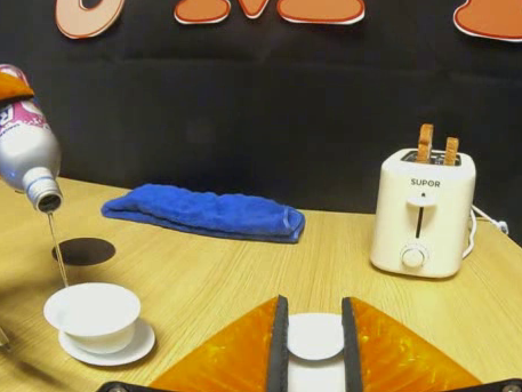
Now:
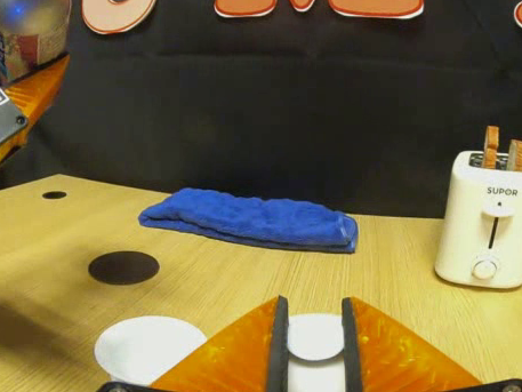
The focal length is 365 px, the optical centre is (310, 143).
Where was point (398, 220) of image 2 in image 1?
[343, 214]
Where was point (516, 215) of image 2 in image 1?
[440, 205]
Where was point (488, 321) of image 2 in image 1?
[417, 309]
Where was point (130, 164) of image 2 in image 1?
[97, 161]
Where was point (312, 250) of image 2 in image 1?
[256, 240]
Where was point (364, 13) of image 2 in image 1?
[309, 19]
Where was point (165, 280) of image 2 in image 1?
[119, 263]
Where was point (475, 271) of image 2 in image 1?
[404, 259]
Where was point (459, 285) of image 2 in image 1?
[392, 273]
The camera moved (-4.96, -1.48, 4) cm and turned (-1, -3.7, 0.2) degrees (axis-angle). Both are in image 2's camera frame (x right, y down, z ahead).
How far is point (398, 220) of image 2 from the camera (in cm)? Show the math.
In image 1: (343, 214)
Lens distortion: too large to triangulate
Estimated depth ~ 63.8 cm
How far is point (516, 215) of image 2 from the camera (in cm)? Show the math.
In image 1: (440, 205)
Lens distortion: too large to triangulate
Estimated depth ~ 34.7 cm
